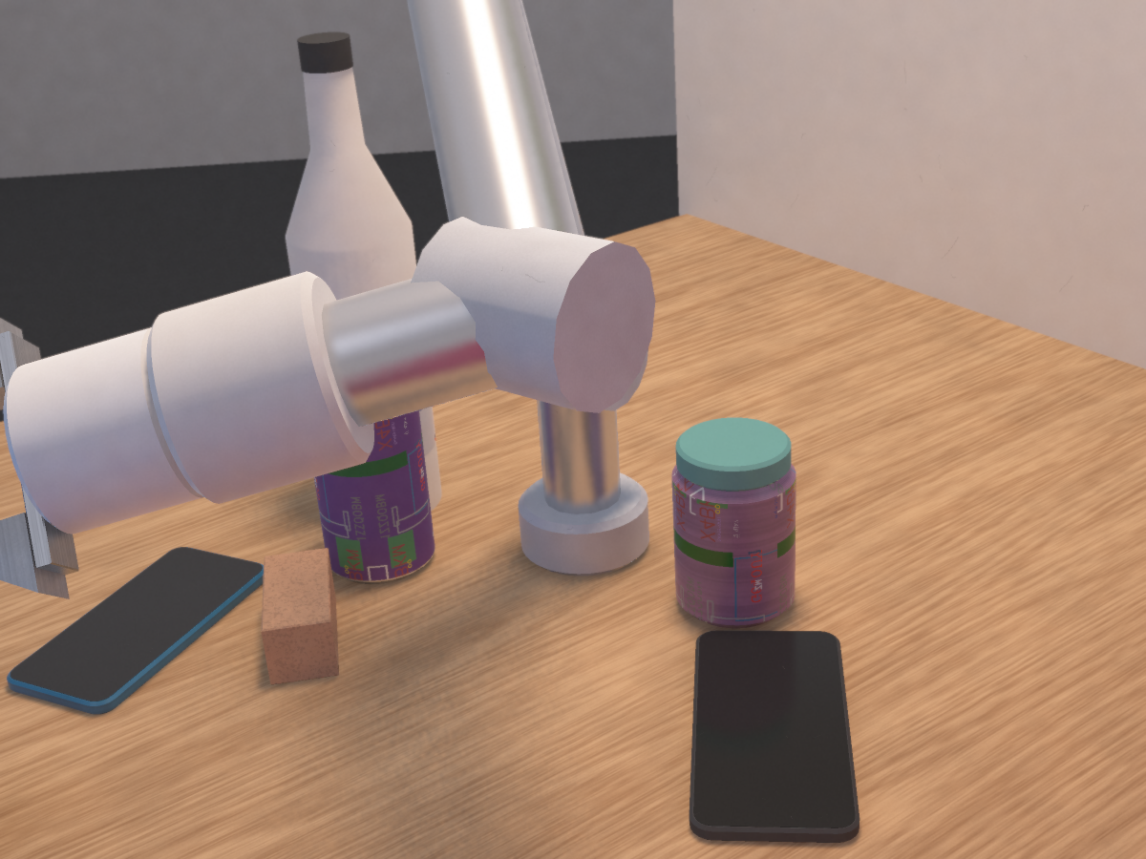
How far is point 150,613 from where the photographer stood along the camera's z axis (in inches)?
33.90

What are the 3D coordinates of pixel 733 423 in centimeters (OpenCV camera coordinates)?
(8.9, -0.3, 82.5)

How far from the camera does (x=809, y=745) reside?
720 mm

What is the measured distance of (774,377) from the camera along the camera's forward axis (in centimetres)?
111.9

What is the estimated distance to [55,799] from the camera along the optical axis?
2.395ft

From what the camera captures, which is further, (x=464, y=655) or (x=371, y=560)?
(x=371, y=560)

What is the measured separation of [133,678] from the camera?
31.66 inches

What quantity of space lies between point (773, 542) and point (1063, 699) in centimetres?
16.6

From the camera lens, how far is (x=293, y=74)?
13.041ft

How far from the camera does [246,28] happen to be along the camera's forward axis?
3.918 meters

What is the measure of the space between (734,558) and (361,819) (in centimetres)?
23.9

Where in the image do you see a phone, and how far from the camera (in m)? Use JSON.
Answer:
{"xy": [137, 630], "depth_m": 0.846}

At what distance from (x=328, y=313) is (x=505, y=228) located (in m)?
0.069

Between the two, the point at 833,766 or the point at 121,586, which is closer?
the point at 833,766

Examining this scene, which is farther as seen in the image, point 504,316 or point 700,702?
point 700,702

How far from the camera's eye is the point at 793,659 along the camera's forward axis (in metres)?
0.784

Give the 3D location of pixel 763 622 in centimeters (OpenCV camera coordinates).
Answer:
(10.5, 10.7, 82.5)

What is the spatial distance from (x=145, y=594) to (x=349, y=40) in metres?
0.343
